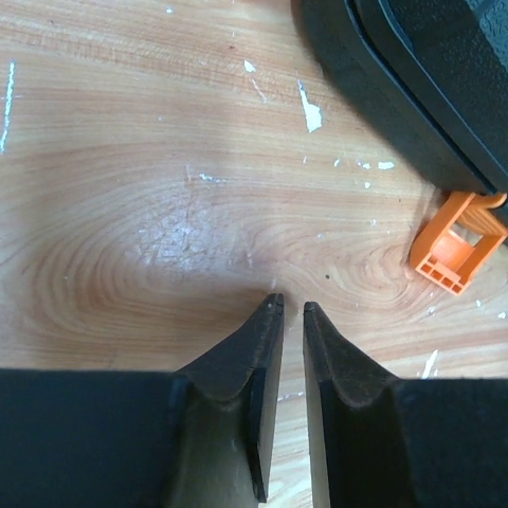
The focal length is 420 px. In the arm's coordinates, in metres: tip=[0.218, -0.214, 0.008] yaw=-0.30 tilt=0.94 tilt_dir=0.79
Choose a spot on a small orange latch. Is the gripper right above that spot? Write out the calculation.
Small orange latch: at (440, 256)
Going straight down, the gripper lands at: (282, 306)
Gap right in the image ≈ 0.084 m
Gap up in the image ≈ 0.017 m
Image right, in the arm's axes = (cos(yaw), sin(yaw)) = (cos(-0.30), sin(-0.30)) = (0.955, -0.296)
Image up, in the arm's axes = (-sin(yaw), cos(yaw)) = (0.296, 0.955)
Move = gap right × image right + gap up × image up = 0.084 × (0.955, -0.296) + 0.017 × (0.296, 0.955) = (0.085, -0.009) m
New position = tip + move = (0.218, -0.214) + (0.085, -0.009) = (0.303, -0.223) m
Length of the move = √(0.085² + (-0.009)²) = 0.085 m
Lined up (within 0.02 m)? 0.085 ≥ 0.02, so no
